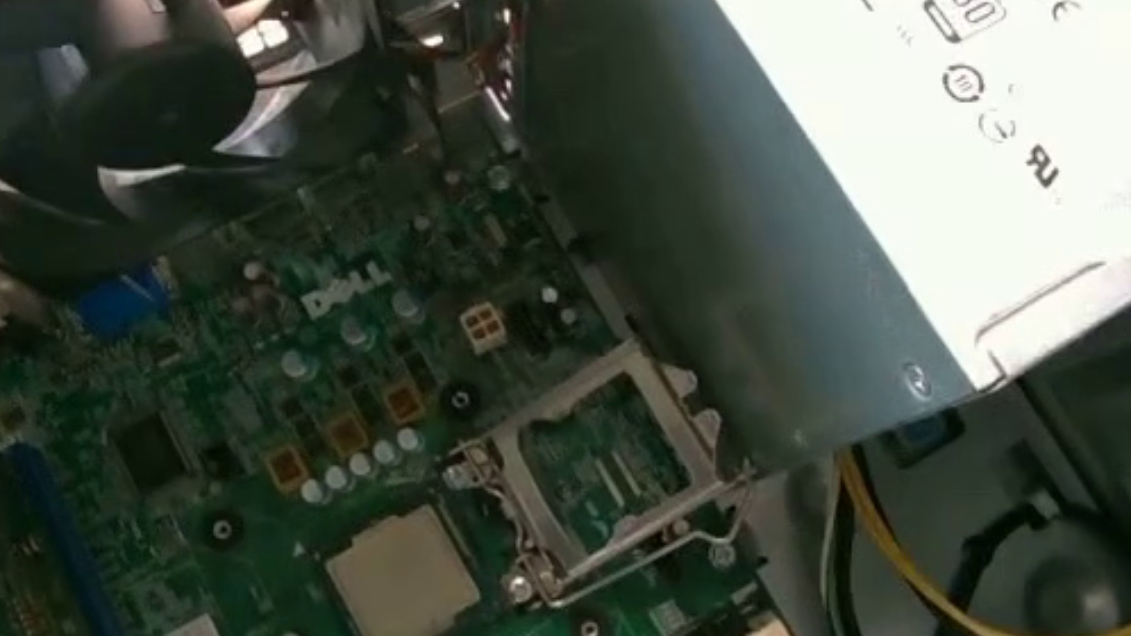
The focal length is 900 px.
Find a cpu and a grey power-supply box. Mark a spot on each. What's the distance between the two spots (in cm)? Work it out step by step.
Cpu: at (405, 578), depth ≈ 24.4 cm
Grey power-supply box: at (884, 107), depth ≈ 13.6 cm
Offset across the image ≈ 13.5 cm
Depth offset = 24.4 - 13.6 = 10.8 cm
Straight-line distance = √(offset across the image² + depth offset²) = √(13.5² + 10.8²) = 17.3 cm
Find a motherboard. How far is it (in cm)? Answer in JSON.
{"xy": [248, 562], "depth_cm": 24.9}
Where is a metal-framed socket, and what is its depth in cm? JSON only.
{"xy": [598, 457], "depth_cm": 26.4}
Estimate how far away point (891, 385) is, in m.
0.15
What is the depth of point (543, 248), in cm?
27.7
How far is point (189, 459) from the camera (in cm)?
25.4
